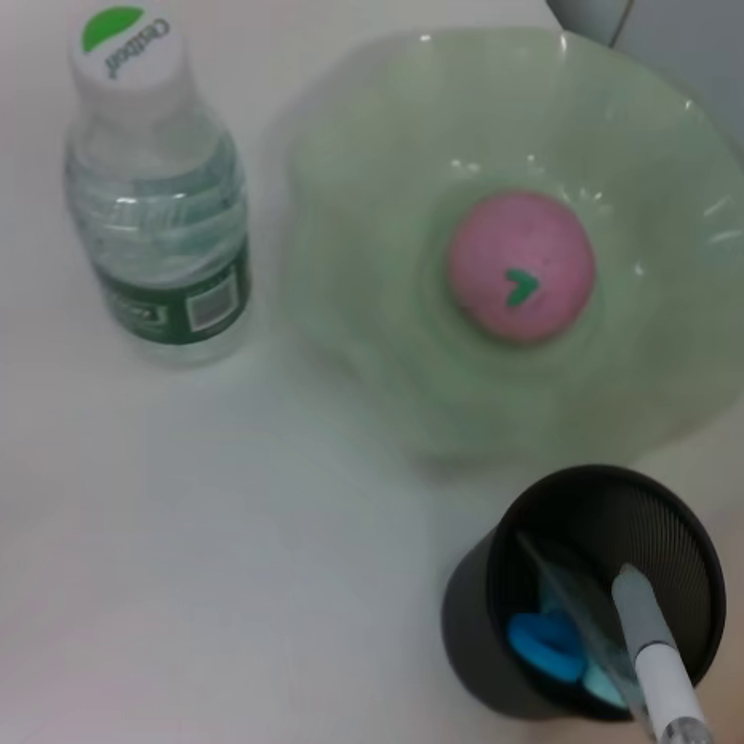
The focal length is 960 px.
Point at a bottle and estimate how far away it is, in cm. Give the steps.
Location: (157, 198)
Opposite edges: (71, 209), (238, 161)
Span in pixels = √((238 − 71)² + (209 − 161)²) = 174 px
Physical span ≈ 5.7 cm
Depth = focal length × physical span / span in pixels = 960 × 5.7 / 174 = 31.4 cm
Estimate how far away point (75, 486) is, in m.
0.399
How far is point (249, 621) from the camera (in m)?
0.394
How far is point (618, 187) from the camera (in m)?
0.480
